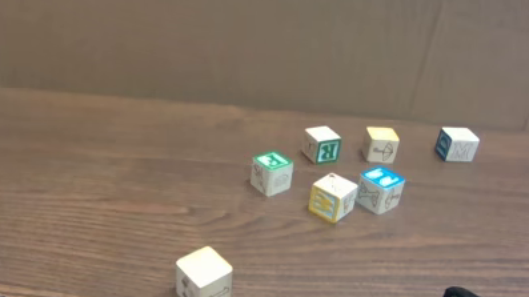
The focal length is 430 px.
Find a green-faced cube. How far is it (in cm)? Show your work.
Pixel: (271, 179)
Edges: (271, 152), (271, 195)
Size in the image = 195 - 152 = 43 px
Real size ≈ 4.2 cm
Depth = focal length * real size / size in the image = 430 * 4.2 / 43 = 42.0 cm
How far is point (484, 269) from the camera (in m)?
0.34
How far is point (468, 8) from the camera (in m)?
0.52
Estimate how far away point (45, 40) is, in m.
0.66
